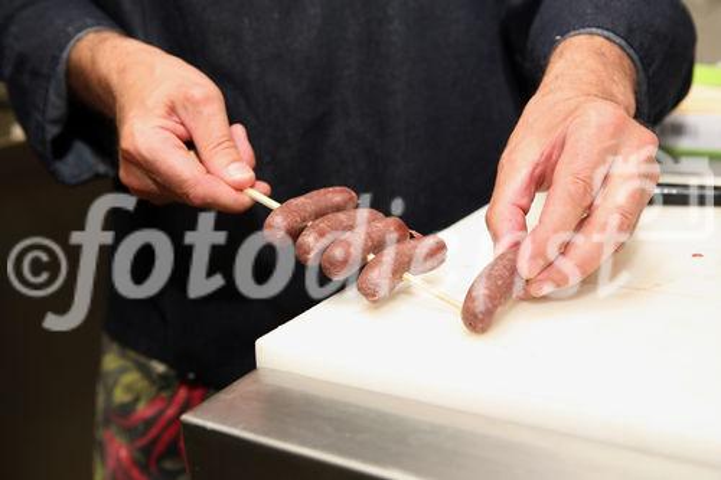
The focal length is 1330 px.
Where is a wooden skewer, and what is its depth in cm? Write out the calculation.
Position in the image: (407, 277)
Edge pixels: (242, 190), (459, 306)
Size in pixels = √((459 - 242)² + (306 - 190)²) = 246 px
Actual size ≈ 15.5 cm
Depth = focal length · actual size / size in pixels = 1330 · 15.5 / 246 = 83.8 cm
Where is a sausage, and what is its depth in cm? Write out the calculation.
Position in the image: (306, 212)
Edge pixels: (264, 232), (352, 190)
Size in pixels = √((352 - 264)² + (232 - 190)²) = 98 px
Actual size ≈ 6.0 cm
Depth = focal length · actual size / size in pixels = 1330 · 6.0 / 98 = 81.4 cm
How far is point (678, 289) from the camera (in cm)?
81.4
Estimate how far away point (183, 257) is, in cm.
106.8
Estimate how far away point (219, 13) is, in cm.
100.5
